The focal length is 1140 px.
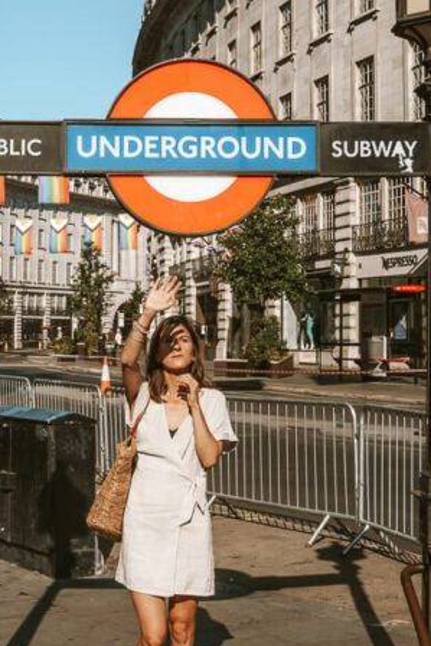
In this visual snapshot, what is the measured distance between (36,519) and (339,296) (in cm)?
3198

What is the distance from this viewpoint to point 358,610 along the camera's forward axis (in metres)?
8.36

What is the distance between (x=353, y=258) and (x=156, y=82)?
34758 millimetres

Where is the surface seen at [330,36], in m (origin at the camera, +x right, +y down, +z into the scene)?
(4.19, -10.45, 41.91)

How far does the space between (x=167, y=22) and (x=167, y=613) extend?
6179cm

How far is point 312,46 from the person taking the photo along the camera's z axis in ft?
142

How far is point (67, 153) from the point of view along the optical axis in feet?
18.1

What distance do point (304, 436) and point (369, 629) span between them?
12.7 feet

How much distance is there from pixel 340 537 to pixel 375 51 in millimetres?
30354

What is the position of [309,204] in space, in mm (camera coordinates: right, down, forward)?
(3569, -4555, 43931)

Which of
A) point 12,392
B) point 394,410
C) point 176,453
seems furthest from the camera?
point 12,392

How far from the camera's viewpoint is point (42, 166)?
5.48 m

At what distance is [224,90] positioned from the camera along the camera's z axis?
5663mm

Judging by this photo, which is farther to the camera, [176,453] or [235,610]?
[235,610]

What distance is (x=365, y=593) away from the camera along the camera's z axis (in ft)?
29.3

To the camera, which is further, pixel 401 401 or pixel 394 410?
pixel 401 401

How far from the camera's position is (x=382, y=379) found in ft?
114

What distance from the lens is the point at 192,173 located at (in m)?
5.51

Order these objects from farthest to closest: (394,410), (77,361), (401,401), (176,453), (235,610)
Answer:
(77,361), (401,401), (394,410), (235,610), (176,453)

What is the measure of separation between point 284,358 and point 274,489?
1091 inches

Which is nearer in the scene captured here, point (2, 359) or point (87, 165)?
point (87, 165)

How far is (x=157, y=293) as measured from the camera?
5.23 meters

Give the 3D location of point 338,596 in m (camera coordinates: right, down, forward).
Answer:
(0.94, 2.10, 8.86)
